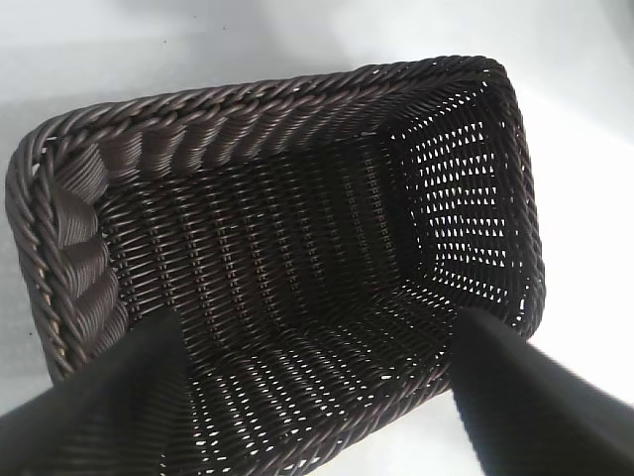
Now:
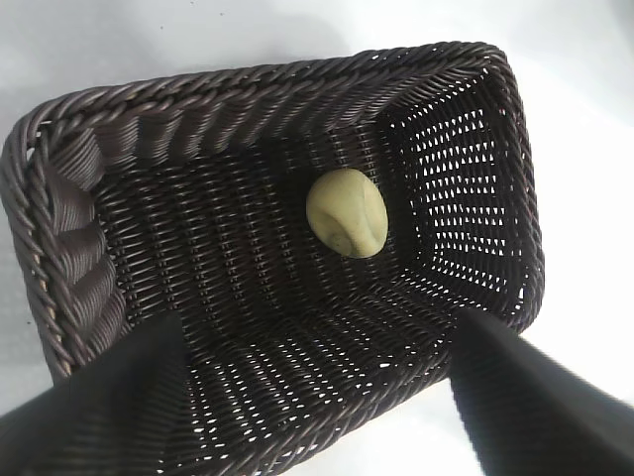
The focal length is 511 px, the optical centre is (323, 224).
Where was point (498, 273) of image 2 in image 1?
[499, 284]
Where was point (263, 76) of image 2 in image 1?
[265, 91]
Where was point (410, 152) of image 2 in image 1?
[411, 163]
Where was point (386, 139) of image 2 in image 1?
[387, 150]
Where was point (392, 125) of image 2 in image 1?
[393, 137]
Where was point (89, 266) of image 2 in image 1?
[93, 279]
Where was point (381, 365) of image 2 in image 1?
[383, 377]
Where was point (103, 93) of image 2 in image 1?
[108, 109]
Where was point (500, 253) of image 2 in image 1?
[501, 264]
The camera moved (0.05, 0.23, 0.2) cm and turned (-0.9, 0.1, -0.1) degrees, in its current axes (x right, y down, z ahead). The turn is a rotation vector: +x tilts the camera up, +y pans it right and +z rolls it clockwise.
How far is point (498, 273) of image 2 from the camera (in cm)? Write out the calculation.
Match in image 1: (499, 284)
Lens distortion: small
Corrected for the turn = (499, 284) rotated by (0.9, -0.1, 0.1) degrees = (498, 276)
Disparity in y = 276 − 273 = 3 px, too small to triangulate
Estimated depth ≈ 34.3 cm
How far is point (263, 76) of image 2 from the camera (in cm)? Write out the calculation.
Match in image 1: (265, 91)
Lens distortion: small
Corrected for the turn = (265, 91) rotated by (0.9, -0.1, 0.1) degrees = (264, 82)
Disparity in y = 82 − 76 = 6 px, too small to triangulate
Estimated depth ≈ 24.3 cm
